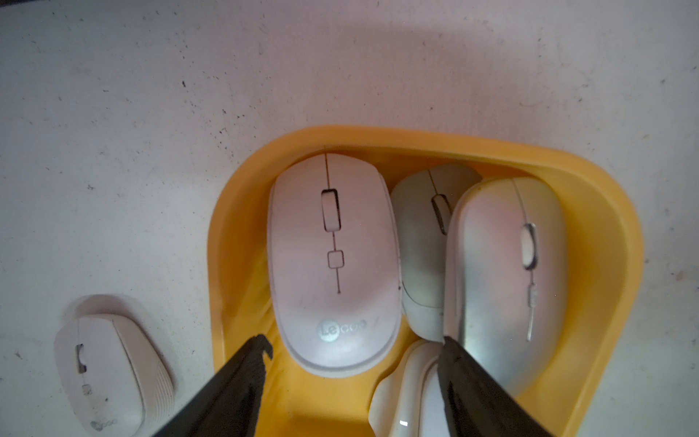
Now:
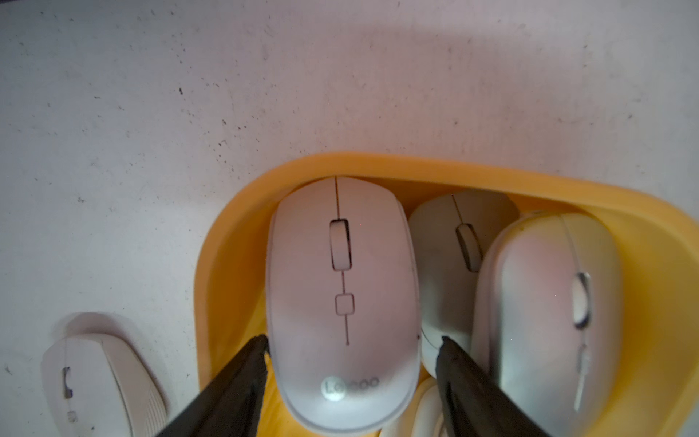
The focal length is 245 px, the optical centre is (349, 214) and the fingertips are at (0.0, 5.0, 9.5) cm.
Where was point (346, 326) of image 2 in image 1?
[337, 277]
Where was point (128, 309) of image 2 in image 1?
[136, 290]
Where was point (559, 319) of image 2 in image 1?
[511, 262]
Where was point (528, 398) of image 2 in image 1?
[489, 329]
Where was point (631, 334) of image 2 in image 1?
[573, 276]
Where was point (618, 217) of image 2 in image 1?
[556, 176]
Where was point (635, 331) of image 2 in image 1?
[577, 273]
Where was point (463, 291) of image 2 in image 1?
[438, 252]
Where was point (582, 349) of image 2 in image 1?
[531, 286]
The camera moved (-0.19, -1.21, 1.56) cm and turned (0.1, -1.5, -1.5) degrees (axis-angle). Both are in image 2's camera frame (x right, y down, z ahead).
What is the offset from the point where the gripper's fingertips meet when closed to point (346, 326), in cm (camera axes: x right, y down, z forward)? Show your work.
Match in image 1: (337, 277)
Lens distortion: small
Without the rotation = (337, 277) rotated by (-0.1, 1.5, 1.5) degrees = (342, 277)
Parallax in y = 277 - 326 = -49 px
Pixels from centre = 277 - 214 = 63 px
Depth = (focal length · move down - pixels from centre · move ahead) / parallax = (245 · (-1.21) - 63 · 1.56) / (-49) = (-296.45 - 98.28) / (-49) = -394.73 / (-49) = 8.1 cm
Right of the camera ≈ -0.1 cm
Down from the camera ≈ 3.4 cm
From the fingertips = (right, down, depth) - fingertips = (-0.1, 3.4, 8.1) - (0.0, 5.0, 9.5) = (-0.1, -1.6, -1.4) cm
Is that point where the fingertips would close? no
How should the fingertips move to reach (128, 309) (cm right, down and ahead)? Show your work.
Match in image 1: (136, 290)
Lens distortion: small
Without the rotation = (136, 290) rotated by (-0.1, 1.5, 1.5) degrees = (145, 283)
Parallax in y = 283 - 309 = -26 px
Pixels from centre = 283 - 214 = 69 px
Depth = (focal length · move down - pixels from centre · move ahead) / parallax = (245 · (-1.21) - 69 · 1.56) / (-26) = (-296.45 - 107.64) / (-26) = -404.09 / (-26) = 15.5 cm
Right of the camera ≈ -14.1 cm
Down from the camera ≈ 5.6 cm
From the fingertips = (right, down, depth) - fingertips = (-14.1, 5.6, 15.5) - (0.0, 5.0, 9.5) = (-14.1, 0.6, 6.0) cm
Is that point where the fingertips would close? no
